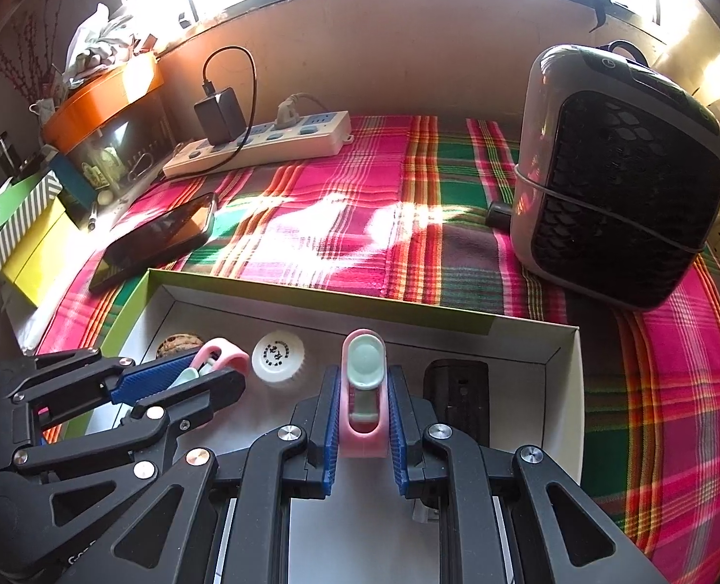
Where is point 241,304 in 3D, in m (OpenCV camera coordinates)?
(-0.066, 0.007, 0.158)

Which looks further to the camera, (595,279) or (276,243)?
(276,243)

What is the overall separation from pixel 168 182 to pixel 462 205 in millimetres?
385

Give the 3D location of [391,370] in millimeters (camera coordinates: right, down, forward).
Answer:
(12, 30, 113)

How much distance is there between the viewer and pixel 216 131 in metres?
0.295

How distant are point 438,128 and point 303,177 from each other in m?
0.169

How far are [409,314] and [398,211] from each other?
0.111 meters

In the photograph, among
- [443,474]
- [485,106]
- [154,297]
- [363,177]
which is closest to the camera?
[443,474]

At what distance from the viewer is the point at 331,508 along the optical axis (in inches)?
4.03

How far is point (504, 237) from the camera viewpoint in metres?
0.181

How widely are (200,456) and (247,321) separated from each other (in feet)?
0.354

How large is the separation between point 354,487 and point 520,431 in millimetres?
76

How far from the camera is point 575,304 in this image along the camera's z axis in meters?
0.141

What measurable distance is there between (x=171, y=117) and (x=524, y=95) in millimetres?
587

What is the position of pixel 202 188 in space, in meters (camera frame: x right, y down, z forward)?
(-0.183, -0.121, 0.301)

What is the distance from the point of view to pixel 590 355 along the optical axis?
123mm

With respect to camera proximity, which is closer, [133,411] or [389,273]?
[133,411]

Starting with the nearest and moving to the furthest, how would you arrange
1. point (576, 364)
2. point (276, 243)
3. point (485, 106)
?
point (576, 364)
point (276, 243)
point (485, 106)

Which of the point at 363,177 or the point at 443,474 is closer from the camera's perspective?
the point at 443,474

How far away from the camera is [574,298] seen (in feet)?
0.471

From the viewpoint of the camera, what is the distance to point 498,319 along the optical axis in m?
0.107

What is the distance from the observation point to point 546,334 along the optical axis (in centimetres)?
10.5

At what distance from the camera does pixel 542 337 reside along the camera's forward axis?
10.7 cm
